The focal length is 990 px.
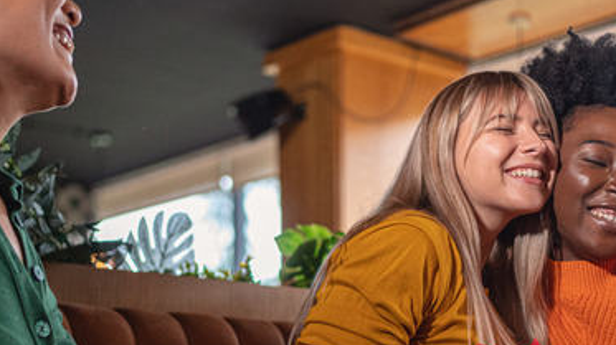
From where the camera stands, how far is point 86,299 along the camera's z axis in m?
1.92

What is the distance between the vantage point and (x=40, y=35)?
1.12m

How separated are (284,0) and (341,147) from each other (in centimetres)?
95

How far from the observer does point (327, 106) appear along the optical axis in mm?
6195

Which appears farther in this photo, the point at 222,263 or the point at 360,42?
the point at 222,263

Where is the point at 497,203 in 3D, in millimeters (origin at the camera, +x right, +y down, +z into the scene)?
(289, 48, 1486)

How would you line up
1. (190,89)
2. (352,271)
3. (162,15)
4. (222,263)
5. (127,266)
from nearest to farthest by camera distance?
(352,271) → (127,266) → (162,15) → (190,89) → (222,263)

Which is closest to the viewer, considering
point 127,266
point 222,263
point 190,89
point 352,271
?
point 352,271

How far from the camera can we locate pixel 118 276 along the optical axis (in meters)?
2.00

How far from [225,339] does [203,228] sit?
735cm

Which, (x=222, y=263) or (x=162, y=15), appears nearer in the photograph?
(x=162, y=15)

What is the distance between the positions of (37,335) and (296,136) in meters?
5.44

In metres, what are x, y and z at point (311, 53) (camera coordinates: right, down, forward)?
(0.03, -0.75, 6.34)

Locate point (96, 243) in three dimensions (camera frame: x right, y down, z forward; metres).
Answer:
(-0.42, 0.14, 2.00)

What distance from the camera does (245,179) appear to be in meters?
8.81

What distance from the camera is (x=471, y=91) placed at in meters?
1.55

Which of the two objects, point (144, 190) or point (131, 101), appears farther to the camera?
point (144, 190)

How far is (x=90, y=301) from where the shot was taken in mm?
1931

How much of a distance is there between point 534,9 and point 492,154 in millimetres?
4460

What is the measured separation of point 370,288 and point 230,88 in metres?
6.22

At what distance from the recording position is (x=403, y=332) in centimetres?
124

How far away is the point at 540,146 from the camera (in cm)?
154

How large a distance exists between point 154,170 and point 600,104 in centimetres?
821
